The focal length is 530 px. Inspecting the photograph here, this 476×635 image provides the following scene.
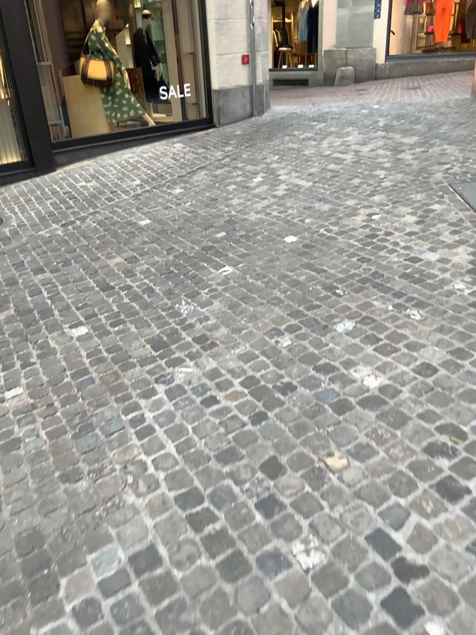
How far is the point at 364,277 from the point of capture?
10.2 ft

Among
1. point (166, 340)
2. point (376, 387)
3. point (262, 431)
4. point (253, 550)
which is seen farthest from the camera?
point (166, 340)

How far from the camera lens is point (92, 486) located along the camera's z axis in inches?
76.3

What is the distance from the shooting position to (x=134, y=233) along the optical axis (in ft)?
14.3

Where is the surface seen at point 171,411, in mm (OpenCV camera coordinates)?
(-284, 435, 2264)

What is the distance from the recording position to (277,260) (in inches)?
138

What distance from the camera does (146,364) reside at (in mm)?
2619

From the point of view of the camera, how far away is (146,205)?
4.98 metres

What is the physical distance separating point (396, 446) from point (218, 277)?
1.79 metres

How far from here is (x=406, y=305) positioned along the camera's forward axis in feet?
9.01

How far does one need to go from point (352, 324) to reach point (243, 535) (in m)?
1.31

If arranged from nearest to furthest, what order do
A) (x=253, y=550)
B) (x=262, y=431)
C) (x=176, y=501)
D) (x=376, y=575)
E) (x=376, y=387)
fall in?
(x=376, y=575)
(x=253, y=550)
(x=176, y=501)
(x=262, y=431)
(x=376, y=387)

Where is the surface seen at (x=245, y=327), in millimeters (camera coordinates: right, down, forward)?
(45, 89, 2783)

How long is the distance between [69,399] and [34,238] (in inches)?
99.8

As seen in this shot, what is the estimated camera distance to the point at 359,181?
477cm

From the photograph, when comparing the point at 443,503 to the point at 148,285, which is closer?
the point at 443,503

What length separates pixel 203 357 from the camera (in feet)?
8.51

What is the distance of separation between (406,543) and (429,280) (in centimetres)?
175

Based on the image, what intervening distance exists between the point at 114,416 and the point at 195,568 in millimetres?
877

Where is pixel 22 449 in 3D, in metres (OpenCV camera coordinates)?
(-0.89, 0.57, 2.18)

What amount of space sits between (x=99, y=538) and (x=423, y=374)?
4.65 feet

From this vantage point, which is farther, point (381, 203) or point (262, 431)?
point (381, 203)
